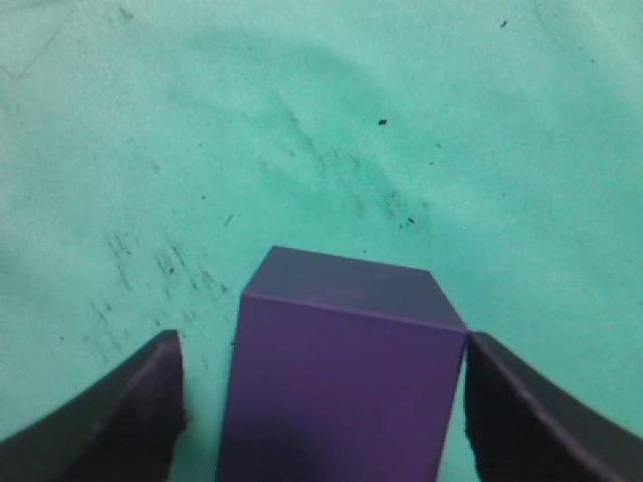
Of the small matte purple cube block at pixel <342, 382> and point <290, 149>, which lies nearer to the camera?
the small matte purple cube block at pixel <342, 382>

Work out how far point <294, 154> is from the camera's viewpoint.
166 mm

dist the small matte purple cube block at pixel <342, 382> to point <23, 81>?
142 mm

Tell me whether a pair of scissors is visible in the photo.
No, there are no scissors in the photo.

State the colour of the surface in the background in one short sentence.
The surface is teal green with dark marks.

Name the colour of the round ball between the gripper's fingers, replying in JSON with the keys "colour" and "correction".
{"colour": "dark purple", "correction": "The object between the fingers is a box-shaped block, not a round ball."}

